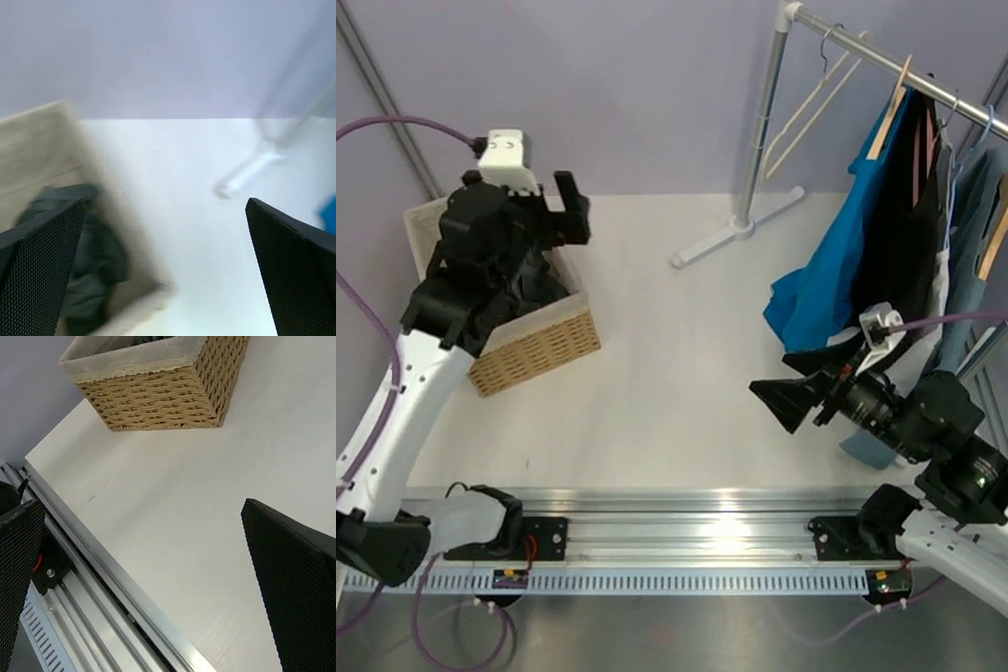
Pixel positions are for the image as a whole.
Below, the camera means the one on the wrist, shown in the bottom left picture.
From the fingertips, how far forward (along the gripper axis) is the wicker basket located at <164, 391>? Tell me briefly.
Close to 376 mm.
hmm, the wicker basket located at <164, 391>... left of my hand or right? Answer in a sentence.
I'd say right.
